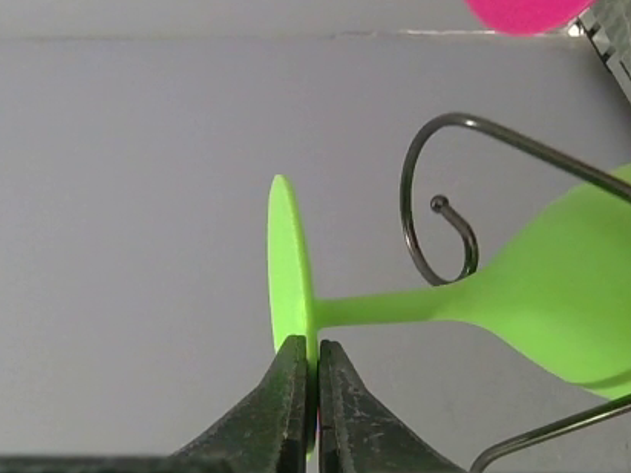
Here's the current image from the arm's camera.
<question>Camera distance of the spot at pixel (72, 308)?</question>
<answer>33.8 cm.</answer>
<question>Camera distance of the spot at pixel (88, 366)?</question>
<answer>32.4 cm.</answer>
<question>Camera distance of the spot at pixel (2, 369)?</question>
<answer>31.3 cm.</answer>
<question>Camera distance of the spot at pixel (323, 238)?</question>
<answer>40.2 cm.</answer>
<question>Camera distance of the spot at pixel (68, 173)?</question>
<answer>38.2 cm.</answer>
